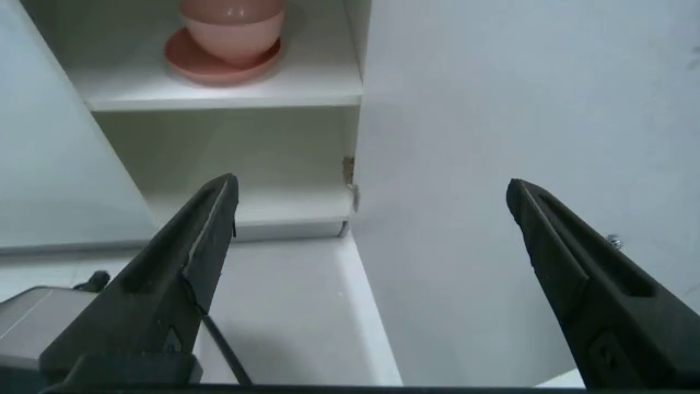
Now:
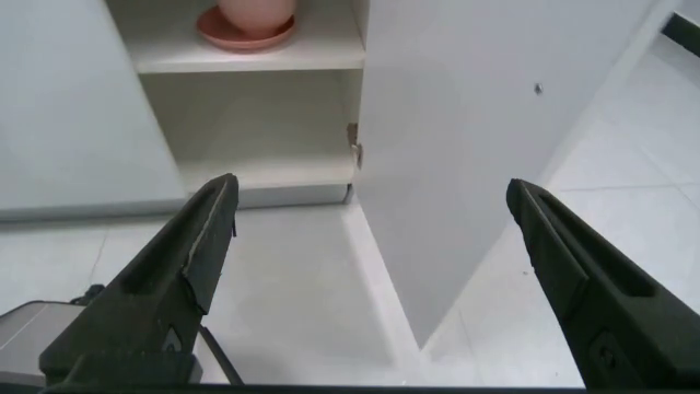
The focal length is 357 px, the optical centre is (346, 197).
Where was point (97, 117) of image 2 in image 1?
[48, 160]
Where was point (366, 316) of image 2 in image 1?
[361, 377]
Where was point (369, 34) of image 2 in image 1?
[367, 66]
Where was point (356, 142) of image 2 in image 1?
[351, 181]
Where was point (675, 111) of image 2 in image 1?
out of view
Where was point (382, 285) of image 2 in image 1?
[379, 338]
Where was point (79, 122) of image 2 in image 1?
[27, 164]
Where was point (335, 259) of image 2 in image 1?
[328, 306]
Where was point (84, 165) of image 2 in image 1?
[41, 207]
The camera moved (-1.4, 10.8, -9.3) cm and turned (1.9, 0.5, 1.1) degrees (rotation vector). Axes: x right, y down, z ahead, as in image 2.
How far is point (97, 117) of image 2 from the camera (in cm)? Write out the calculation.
In image 1: (48, 160)
Lens distortion: small
Without the rotation = (48, 160) rotated by (-1.9, -0.5, -1.1) degrees = (43, 177)
Shift in y = 177 − 117 = 60 px
Pixels from centre = 177 − 197 = -20 px
Depth = (focal length × move down − pixels from centre × move ahead) ÷ shift = (357 × 10.8 − (-20) × (-9.3)) ÷ 60 = (3855.6 − 186) ÷ 60 = 3669.6 ÷ 60 = 61.2 cm
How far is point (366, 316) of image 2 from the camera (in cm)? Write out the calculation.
In image 1: (361, 377)
Lens distortion: small
Without the rotation = (361, 377) rotated by (-1.9, -0.5, -1.1) degrees = (362, 392)
Shift in y = 392 − 316 = 76 px
Pixels from centre = 392 − 197 = 195 px
Depth = (focal length × move down − pixels from centre × move ahead) ÷ shift = (357 × 10.8 − 195 × (-9.3)) ÷ 76 = (3855.6 − (-1813.5)) ÷ 76 = 5669.1 ÷ 76 = 74.6 cm
